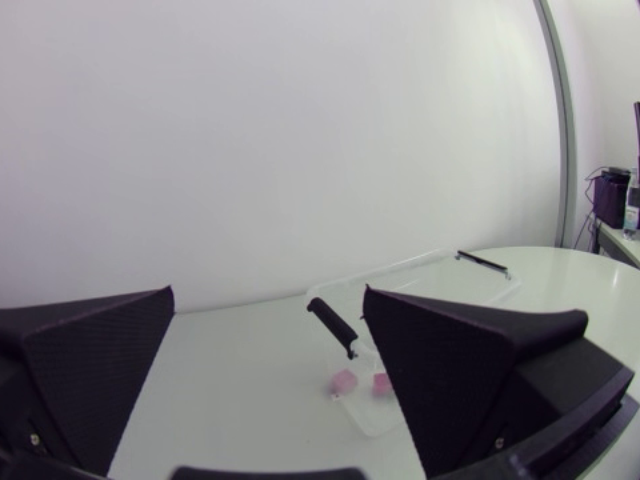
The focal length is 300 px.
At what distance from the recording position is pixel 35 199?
0.502 meters

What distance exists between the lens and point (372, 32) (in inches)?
26.52

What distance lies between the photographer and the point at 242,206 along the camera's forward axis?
689 mm

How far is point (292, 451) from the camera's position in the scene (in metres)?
0.334

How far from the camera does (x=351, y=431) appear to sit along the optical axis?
1.197 feet

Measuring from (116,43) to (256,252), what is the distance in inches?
25.04

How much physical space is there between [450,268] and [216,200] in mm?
519

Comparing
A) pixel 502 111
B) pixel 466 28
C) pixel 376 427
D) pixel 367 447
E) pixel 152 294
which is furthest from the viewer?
pixel 502 111

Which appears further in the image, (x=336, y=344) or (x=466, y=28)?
(x=466, y=28)

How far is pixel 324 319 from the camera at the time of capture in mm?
348

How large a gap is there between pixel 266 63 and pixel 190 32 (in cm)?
20.1

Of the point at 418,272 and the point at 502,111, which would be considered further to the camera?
the point at 502,111

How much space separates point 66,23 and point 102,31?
0.127 metres

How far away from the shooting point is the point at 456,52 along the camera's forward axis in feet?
2.538

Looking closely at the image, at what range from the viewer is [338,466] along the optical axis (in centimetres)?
30.8

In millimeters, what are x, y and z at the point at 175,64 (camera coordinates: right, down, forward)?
(-317, -402, 547)

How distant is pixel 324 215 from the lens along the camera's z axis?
761mm

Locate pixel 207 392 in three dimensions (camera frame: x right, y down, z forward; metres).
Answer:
(-0.179, 0.264, 0.440)

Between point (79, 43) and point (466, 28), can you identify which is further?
point (466, 28)

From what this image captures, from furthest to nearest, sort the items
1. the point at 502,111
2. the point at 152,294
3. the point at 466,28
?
the point at 502,111
the point at 466,28
the point at 152,294

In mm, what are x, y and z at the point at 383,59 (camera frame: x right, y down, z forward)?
(191, -478, 703)

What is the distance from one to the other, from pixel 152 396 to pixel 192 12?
2.715 feet

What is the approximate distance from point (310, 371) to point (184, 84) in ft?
2.148
